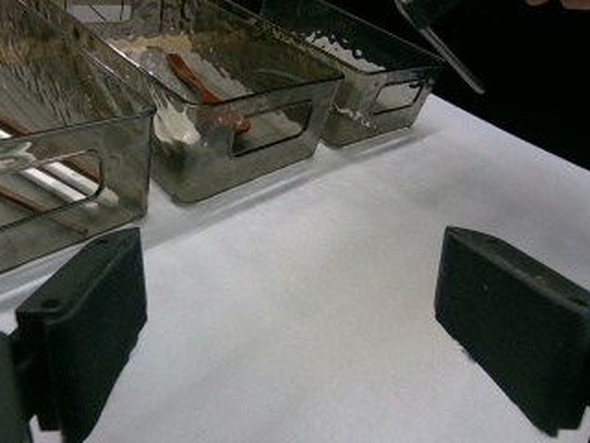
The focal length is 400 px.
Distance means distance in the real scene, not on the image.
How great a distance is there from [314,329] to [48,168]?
200 millimetres

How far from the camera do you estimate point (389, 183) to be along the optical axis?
0.369m

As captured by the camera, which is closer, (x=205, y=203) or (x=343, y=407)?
(x=343, y=407)

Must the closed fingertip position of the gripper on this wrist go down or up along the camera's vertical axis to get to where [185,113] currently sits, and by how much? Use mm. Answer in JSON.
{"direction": "up", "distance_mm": 69}

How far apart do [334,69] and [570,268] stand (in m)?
0.250

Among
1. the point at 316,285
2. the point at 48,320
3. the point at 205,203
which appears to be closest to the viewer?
the point at 48,320

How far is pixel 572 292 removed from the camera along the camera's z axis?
73 millimetres

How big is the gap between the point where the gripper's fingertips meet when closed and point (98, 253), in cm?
5.2

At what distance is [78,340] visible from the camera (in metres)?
0.063

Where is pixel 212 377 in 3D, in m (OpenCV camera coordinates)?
(-0.039, 0.074, 0.186)

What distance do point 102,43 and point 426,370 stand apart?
0.287m

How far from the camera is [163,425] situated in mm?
164

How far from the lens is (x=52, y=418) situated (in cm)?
6.4

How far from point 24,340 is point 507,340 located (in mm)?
88

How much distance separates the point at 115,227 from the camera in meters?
0.235

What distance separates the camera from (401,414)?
7.89 inches

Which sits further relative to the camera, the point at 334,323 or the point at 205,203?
the point at 205,203

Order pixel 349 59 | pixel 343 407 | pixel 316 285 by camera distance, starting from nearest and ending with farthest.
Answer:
pixel 343 407 < pixel 316 285 < pixel 349 59

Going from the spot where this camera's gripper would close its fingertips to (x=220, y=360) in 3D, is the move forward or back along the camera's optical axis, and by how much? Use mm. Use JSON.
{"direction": "forward", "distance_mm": 79}

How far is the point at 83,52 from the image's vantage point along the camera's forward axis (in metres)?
0.242

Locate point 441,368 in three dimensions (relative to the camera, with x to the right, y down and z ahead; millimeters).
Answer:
(81, 82, 229)

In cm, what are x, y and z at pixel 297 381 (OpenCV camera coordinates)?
(0.1, 7.9, 19.8)

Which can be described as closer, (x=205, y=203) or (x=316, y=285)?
(x=316, y=285)

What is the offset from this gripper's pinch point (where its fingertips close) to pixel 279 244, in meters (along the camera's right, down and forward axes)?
(-0.010, 0.008, 0.154)

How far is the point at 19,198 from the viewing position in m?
0.225

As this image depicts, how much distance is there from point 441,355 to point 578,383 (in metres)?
0.177

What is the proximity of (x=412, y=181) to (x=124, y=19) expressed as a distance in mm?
345
